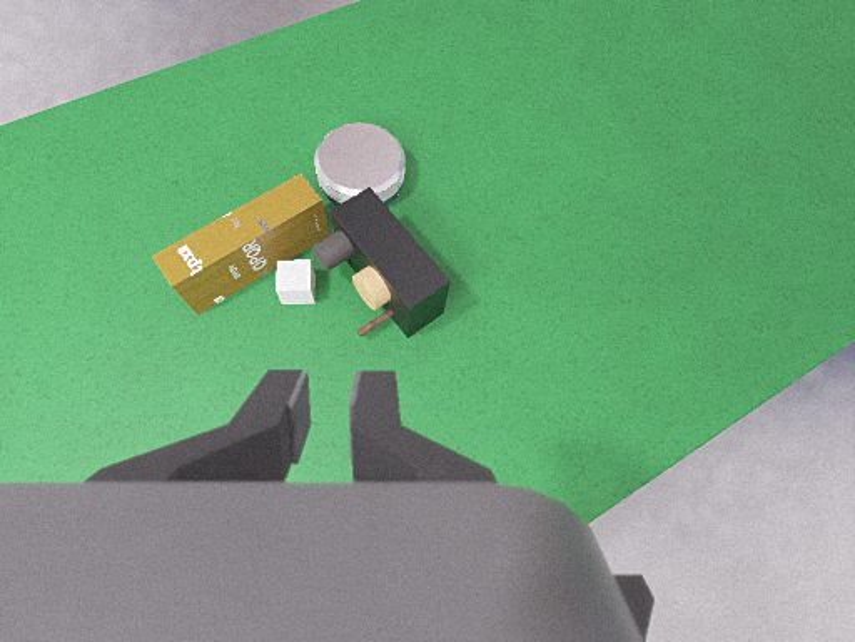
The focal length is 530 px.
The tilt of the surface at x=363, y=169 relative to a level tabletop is 0°.
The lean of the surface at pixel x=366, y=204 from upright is 90°.
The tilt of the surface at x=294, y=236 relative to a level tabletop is 90°.
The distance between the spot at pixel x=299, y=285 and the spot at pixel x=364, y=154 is 5.6 in.
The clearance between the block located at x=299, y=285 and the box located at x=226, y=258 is 0.4 in.
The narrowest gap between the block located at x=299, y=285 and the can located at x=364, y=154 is 2.9 in.
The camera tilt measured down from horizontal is 68°.
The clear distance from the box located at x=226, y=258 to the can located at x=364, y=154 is 0.8 in.
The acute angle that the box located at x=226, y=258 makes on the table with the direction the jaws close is 37°.
